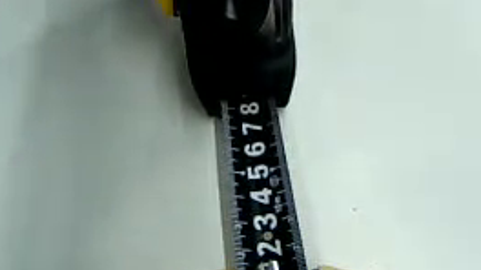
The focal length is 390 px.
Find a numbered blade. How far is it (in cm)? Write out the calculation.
Location: (263, 218)
Edge pixels: (230, 211), (293, 202)
Apparent size = √((293 - 230)² + (211 - 202)²) = 64 px
True size ≈ 2.3 cm
Distance = focal length × true size / apparent size = 390 × 2.3 / 64 = 14.0 cm
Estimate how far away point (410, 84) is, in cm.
18.0
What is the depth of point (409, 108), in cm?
17.1
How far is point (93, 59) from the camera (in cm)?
20.1
